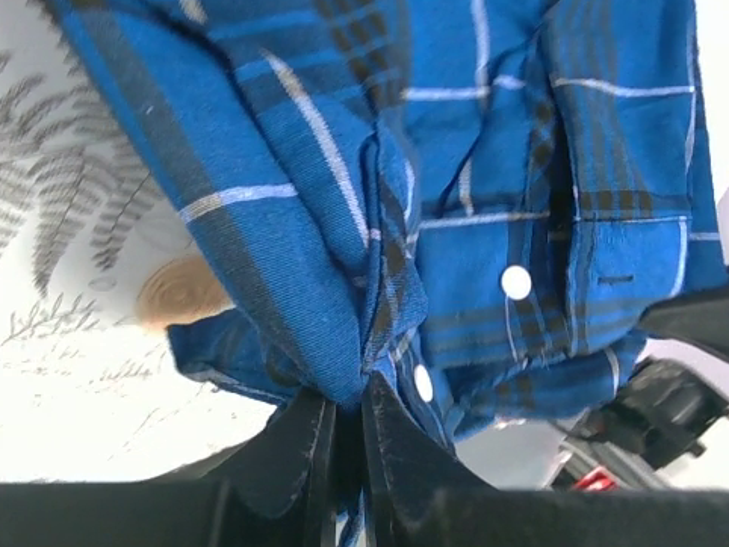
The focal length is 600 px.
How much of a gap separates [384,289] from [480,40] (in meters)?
0.135

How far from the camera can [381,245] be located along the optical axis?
0.468 ft

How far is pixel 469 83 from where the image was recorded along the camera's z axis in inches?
9.02

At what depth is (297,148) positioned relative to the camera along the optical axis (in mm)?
140

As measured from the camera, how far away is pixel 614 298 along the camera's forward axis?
0.770 ft

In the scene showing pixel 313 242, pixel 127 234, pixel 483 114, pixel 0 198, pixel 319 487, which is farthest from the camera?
pixel 483 114

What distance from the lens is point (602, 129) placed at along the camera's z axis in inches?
9.10

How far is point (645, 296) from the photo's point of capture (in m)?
0.240

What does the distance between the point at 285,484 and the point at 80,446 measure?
0.713 ft

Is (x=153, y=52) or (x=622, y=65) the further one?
(x=622, y=65)

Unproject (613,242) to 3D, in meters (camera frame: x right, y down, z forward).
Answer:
(0.095, -0.012, 0.229)

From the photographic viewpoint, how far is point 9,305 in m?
0.196

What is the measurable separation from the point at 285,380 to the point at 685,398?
47.1 cm

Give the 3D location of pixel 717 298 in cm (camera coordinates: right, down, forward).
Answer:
(14.3, 1.0, 24.0)

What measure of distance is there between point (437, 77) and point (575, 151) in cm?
5.8

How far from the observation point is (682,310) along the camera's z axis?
244 millimetres

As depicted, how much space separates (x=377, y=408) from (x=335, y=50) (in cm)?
10.7

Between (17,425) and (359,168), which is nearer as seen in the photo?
(359,168)

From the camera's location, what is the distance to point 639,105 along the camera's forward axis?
0.243 m

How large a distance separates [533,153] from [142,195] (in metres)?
0.144

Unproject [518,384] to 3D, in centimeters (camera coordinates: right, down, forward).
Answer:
(6.4, 4.7, 24.7)

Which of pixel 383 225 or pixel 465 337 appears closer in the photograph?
pixel 383 225

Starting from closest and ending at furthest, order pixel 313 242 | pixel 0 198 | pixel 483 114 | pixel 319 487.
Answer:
pixel 319 487 → pixel 313 242 → pixel 0 198 → pixel 483 114
